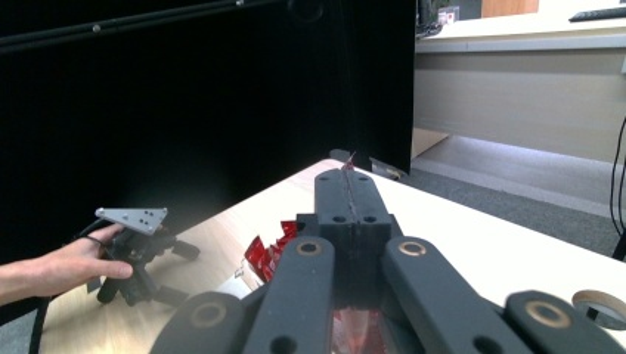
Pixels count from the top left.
### How far back from the lens is the surface at (52, 226)?
Options: 165 centimeters | 61 centimeters | 100 centimeters | 37 centimeters
100 centimeters

### How far back from the lens is the surface at (278, 81)?
Options: 134 centimeters | 263 centimeters | 68 centimeters | 35 centimeters
134 centimeters

### How far back from the lens is the surface at (204, 33)?
Options: 112 centimeters | 52 centimeters
112 centimeters

### How far back from the lens is the surface at (172, 261)?
Options: 55 centimeters | 26 centimeters
55 centimeters

### How far back from the lens is the surface at (461, 188)?
Options: 366 centimeters | 87 centimeters | 179 centimeters | 43 centimeters
179 centimeters

### How far back from the lens is the surface at (62, 198)?
Options: 99 centimeters | 47 centimeters
99 centimeters

### distance camera the surface at (551, 84)
Options: 257 centimeters | 35 centimeters | 132 centimeters | 67 centimeters
132 centimeters

### How far is it from the surface at (52, 226) over to the surface at (278, 81)?
Options: 156 centimeters | 57 centimeters | 94 centimeters | 259 centimeters
94 centimeters

